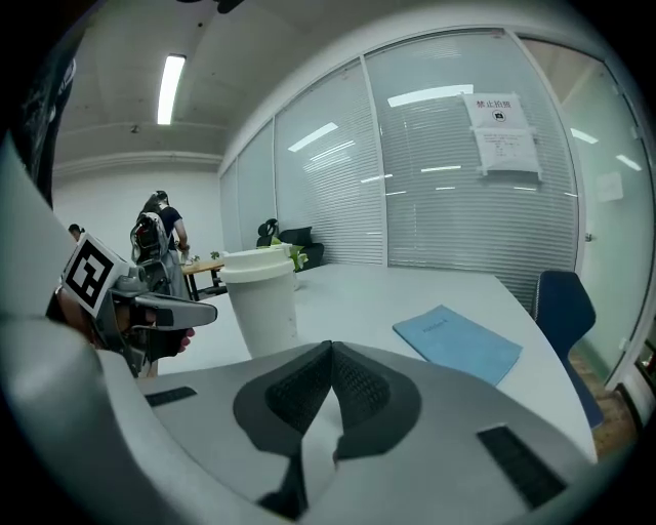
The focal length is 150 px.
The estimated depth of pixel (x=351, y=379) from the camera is 3.0in.
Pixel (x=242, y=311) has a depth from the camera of 6.3in.
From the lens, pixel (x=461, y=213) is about 22.2in away.
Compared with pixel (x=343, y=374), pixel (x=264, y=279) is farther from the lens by 2.7in.
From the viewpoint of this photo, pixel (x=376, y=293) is 19.6in away.
